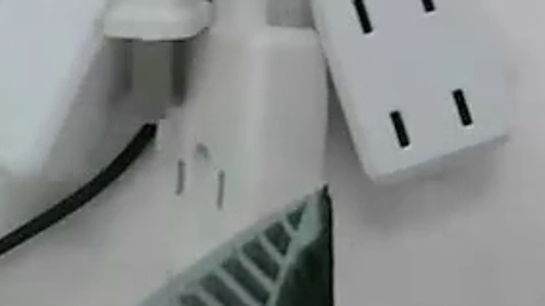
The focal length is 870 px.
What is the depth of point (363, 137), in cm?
17.0
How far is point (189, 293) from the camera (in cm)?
10.2
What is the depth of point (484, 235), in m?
0.185
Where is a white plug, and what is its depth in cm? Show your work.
Pixel: (416, 72)
Edges: (324, 47), (461, 1)
Size in the image = √((461 - 324)² + (47 - 1)²) = 145 px
True size ≈ 2.8 cm
Depth = focal length · true size / size in the image = 870 · 2.8 / 145 = 16.8 cm
